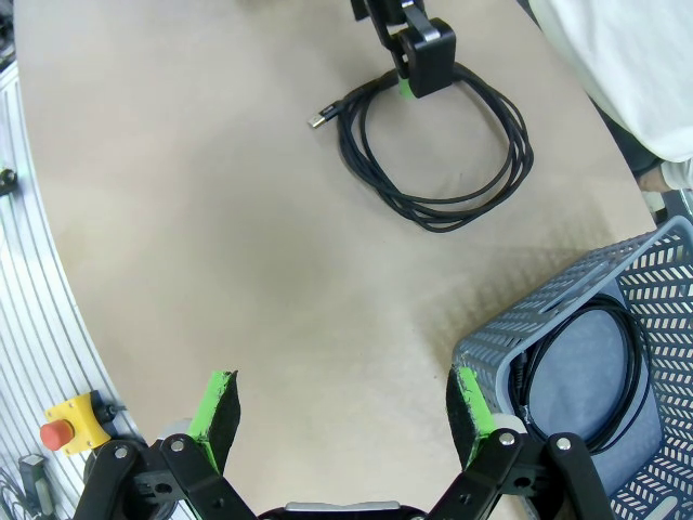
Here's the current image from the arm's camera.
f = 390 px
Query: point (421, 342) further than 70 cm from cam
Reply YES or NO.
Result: NO
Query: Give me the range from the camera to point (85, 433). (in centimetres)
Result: 40.6 cm
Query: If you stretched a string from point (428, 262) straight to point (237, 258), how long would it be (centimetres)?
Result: 17.0 cm
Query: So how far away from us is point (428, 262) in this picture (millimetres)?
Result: 346 mm
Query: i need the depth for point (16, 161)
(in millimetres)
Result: 473 mm
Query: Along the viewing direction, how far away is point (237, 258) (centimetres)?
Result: 34.0 cm
